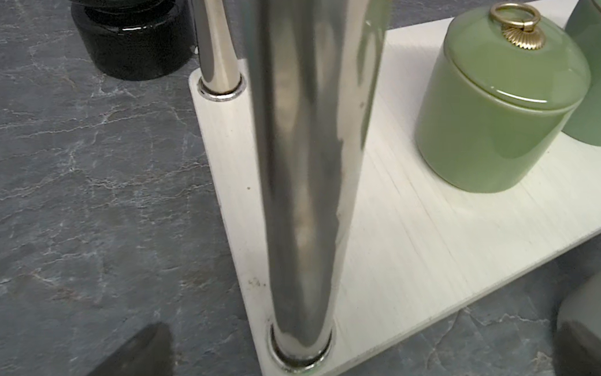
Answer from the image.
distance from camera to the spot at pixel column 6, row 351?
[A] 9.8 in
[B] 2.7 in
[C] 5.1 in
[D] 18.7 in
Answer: [A] 9.8 in
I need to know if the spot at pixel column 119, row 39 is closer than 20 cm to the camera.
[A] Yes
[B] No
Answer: [B] No
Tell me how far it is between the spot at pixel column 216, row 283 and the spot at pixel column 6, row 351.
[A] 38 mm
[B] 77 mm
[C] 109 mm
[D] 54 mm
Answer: [C] 109 mm
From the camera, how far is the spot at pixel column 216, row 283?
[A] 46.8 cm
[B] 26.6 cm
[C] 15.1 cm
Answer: [B] 26.6 cm
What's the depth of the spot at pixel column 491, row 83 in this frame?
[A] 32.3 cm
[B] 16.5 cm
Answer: [B] 16.5 cm
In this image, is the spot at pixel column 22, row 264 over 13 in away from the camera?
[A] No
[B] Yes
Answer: [A] No
